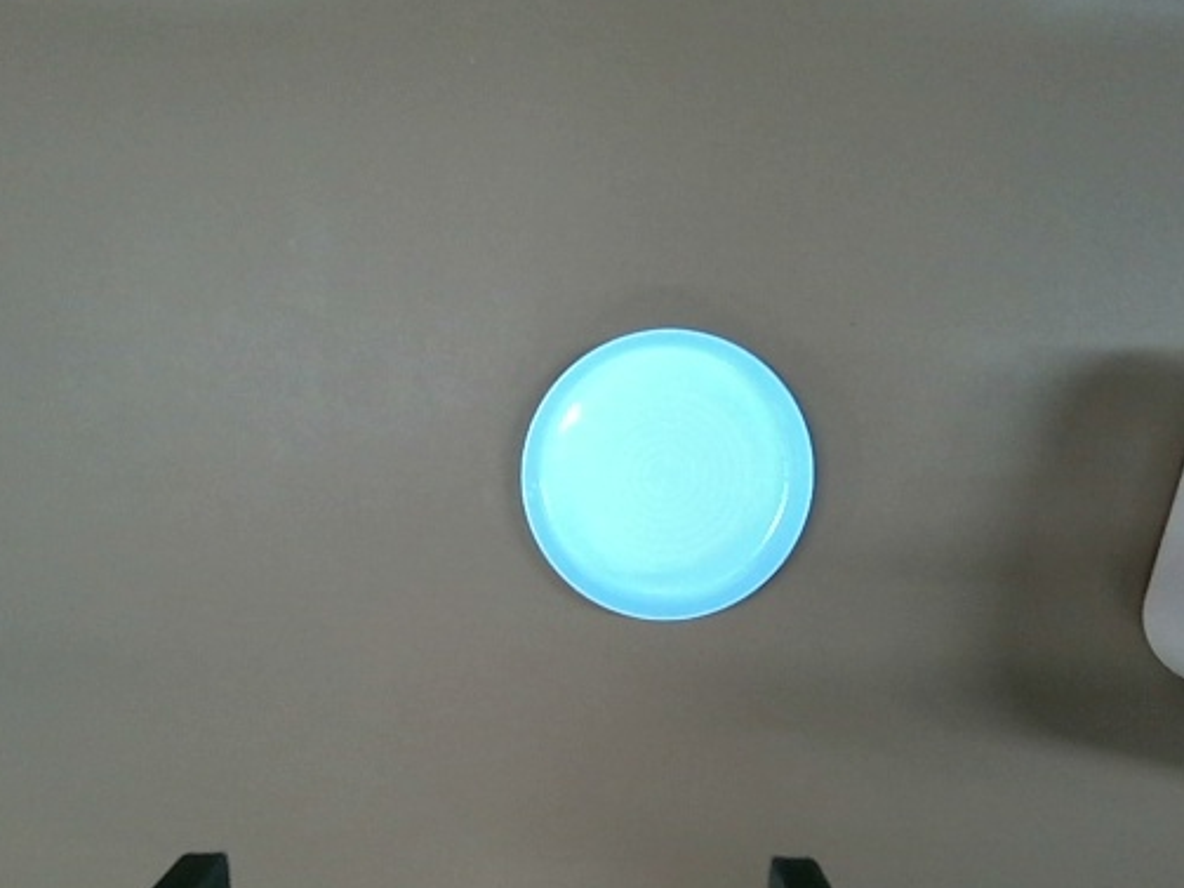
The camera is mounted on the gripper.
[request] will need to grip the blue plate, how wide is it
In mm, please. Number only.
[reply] 185
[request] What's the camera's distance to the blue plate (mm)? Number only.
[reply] 595
